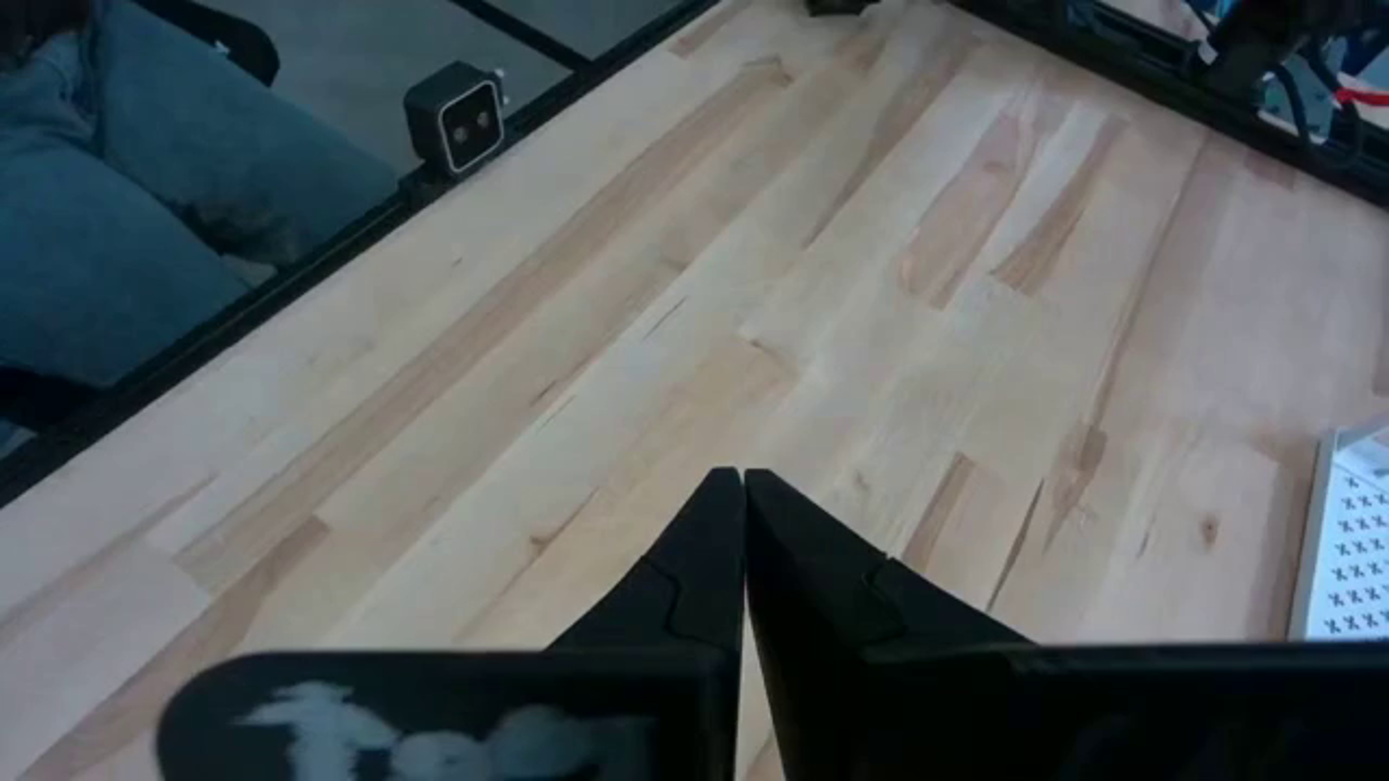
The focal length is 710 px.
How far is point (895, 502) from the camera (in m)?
0.342
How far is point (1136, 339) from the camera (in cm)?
42.3
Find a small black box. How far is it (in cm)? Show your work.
Location: (456, 100)
Edges: (453, 63), (453, 174)
Size in pixels = 174 − 63 = 111 px
True size ≈ 5.9 cm
Depth = focal length × true size / size in pixels = 710 × 5.9 / 111 = 37.7 cm
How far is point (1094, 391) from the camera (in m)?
0.396
